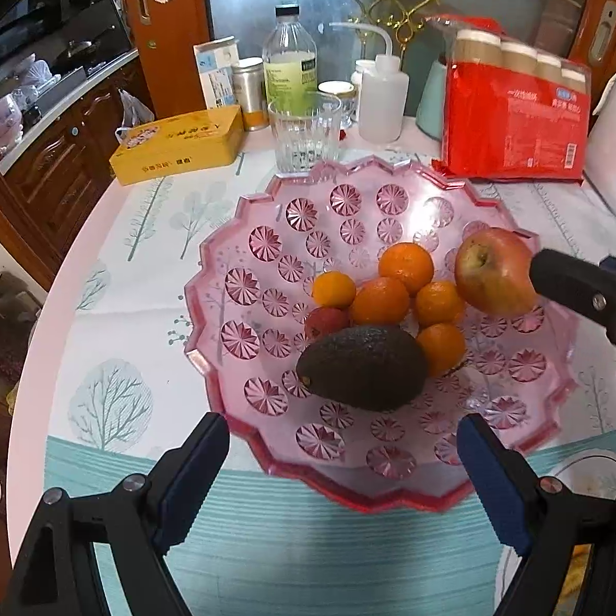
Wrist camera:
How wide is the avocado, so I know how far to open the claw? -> It measures about 52 mm.
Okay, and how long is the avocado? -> That's around 83 mm.
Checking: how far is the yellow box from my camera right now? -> Estimated at 321 mm.
